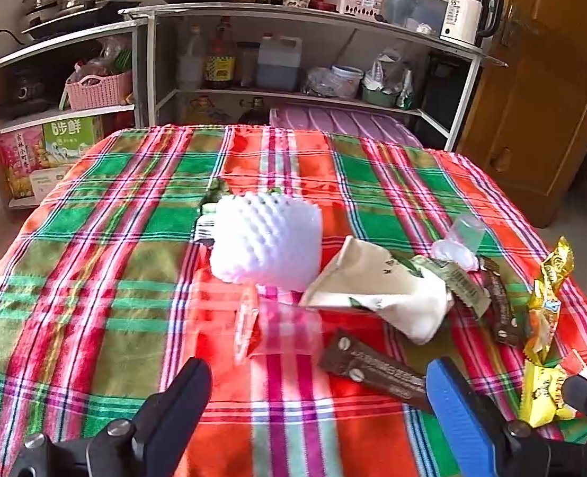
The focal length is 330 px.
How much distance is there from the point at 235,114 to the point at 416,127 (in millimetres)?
758

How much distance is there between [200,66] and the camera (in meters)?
1.043

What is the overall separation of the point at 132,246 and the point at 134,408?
12.9 centimetres

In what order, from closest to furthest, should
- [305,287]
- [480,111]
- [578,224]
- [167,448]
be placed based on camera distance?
[167,448] < [305,287] < [480,111] < [578,224]

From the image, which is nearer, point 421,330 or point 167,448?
point 167,448

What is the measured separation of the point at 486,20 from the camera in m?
0.696

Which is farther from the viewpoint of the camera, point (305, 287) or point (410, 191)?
point (410, 191)

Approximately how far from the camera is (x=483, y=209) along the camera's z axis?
350 mm

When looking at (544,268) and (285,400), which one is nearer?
(285,400)

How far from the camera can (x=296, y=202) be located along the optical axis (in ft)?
0.654

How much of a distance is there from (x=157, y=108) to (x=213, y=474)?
3.327 feet

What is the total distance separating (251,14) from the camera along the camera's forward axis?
2.554 feet

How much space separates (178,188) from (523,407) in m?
0.341

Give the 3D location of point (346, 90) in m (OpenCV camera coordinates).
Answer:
(0.193, -0.571, 1.153)

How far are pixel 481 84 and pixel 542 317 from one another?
3.668 ft

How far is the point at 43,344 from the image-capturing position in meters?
0.153

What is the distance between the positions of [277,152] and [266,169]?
0.047m

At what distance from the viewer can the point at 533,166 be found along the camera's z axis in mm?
1181

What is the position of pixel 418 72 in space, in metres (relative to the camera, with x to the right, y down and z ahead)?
(0.521, -0.735, 1.215)

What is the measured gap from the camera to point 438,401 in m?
0.091

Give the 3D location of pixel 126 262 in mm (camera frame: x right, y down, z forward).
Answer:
(-122, 15, 217)

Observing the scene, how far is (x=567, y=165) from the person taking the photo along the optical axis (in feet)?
3.829

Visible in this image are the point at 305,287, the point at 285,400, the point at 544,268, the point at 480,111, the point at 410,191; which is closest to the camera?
the point at 285,400
